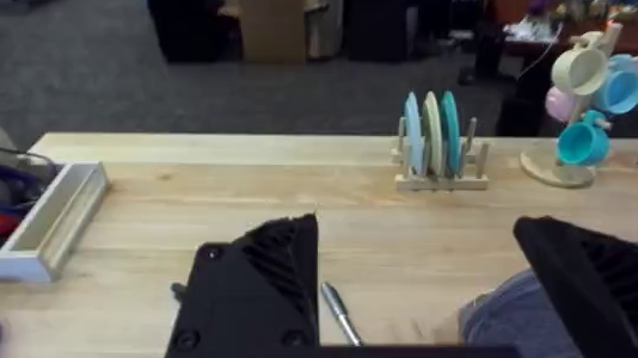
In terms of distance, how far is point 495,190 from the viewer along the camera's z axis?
605 millimetres

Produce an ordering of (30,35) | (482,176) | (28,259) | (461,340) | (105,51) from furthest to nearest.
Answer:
(30,35) → (105,51) → (482,176) → (28,259) → (461,340)

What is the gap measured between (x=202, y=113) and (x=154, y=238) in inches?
89.05

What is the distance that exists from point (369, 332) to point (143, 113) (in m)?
2.604

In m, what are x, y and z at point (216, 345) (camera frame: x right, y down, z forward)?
(-0.024, 0.040, 0.103)

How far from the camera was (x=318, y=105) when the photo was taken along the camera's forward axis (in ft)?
9.021

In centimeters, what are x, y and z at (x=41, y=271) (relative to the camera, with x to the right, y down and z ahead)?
(-30.5, 10.2, 47.4)

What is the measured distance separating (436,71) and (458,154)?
108.82 inches

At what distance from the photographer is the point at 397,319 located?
0.440 meters

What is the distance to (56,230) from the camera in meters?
0.513

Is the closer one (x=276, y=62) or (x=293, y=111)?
(x=293, y=111)

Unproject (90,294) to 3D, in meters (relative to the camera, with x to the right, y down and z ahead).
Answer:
(-0.249, 0.126, 0.471)

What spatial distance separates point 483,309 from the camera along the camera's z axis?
374 millimetres

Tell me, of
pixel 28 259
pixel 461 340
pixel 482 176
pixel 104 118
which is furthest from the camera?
pixel 104 118

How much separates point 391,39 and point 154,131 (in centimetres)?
175.0

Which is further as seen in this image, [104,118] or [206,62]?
[206,62]

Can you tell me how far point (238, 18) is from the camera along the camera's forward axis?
3.362 metres

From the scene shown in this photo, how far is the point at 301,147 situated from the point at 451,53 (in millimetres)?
3041

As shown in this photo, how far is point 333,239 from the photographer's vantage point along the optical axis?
53.3 centimetres

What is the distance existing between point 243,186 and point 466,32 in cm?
311.9

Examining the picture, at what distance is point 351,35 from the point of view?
10.518 feet

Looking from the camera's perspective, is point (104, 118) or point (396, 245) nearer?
point (396, 245)

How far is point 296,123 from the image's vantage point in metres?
2.574
